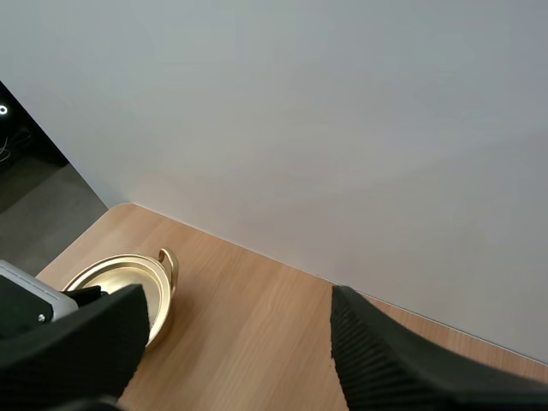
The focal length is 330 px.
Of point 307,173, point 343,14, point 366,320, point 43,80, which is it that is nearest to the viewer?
point 366,320

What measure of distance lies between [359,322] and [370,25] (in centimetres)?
22.4

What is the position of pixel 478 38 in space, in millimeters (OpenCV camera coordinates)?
(130, -109, 211)

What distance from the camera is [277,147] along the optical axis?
0.38 m

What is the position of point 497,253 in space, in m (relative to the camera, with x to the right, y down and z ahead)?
(0.221, 0.045, 0.329)

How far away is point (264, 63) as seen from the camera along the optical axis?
0.30 m

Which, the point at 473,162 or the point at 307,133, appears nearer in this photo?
the point at 473,162

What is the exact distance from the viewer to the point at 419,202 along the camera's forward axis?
0.33m

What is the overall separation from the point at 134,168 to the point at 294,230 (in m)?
0.32

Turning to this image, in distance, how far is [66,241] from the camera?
1.69 metres

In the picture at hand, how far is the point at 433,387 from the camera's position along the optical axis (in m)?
0.06

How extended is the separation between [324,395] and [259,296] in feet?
0.57

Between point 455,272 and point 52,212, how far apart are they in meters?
2.09

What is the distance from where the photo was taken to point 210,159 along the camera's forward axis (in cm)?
45.8

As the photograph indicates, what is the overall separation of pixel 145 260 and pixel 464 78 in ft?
1.55

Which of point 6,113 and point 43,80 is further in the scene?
point 6,113

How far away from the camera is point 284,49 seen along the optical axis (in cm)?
28.2

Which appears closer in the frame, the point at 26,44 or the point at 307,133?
the point at 307,133

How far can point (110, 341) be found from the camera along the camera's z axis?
0.09 meters

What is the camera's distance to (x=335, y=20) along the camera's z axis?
24.6 cm

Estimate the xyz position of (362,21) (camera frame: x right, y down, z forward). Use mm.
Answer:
(62, -135, 237)

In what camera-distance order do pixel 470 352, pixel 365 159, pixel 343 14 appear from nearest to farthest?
pixel 343 14
pixel 365 159
pixel 470 352

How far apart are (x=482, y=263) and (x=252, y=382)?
32.7 centimetres
